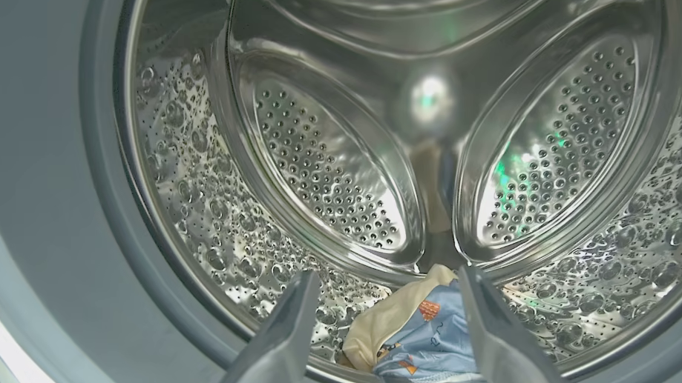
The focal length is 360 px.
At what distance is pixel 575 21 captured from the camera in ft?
1.219

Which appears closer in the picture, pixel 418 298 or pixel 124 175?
pixel 124 175

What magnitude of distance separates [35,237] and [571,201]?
1.693 ft

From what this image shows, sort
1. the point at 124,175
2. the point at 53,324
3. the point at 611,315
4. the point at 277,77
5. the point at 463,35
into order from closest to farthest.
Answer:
the point at 53,324, the point at 124,175, the point at 611,315, the point at 463,35, the point at 277,77

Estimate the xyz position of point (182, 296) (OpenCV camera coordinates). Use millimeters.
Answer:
(-94, 63, 222)

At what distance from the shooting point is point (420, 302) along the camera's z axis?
1.109 ft

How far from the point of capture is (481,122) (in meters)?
0.429

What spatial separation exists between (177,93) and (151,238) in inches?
9.16

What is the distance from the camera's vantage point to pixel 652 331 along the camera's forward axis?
0.599 feet

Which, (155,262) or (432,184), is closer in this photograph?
(155,262)

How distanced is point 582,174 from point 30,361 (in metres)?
0.530

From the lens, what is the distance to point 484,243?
0.498 meters

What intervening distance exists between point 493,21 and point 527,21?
3.5 centimetres

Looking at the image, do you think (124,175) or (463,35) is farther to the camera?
(463,35)

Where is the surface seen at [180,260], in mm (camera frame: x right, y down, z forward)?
(-97, 42, 229)

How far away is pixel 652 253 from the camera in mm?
317

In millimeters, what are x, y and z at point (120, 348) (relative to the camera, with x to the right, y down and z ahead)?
(-100, 71, 166)

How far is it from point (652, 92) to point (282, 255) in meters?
0.470

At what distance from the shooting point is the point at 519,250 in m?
0.488

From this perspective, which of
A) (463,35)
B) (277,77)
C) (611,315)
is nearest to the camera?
(611,315)

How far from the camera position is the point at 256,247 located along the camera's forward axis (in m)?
0.457

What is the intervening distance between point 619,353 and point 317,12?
430 mm

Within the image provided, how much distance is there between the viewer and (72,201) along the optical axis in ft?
0.502
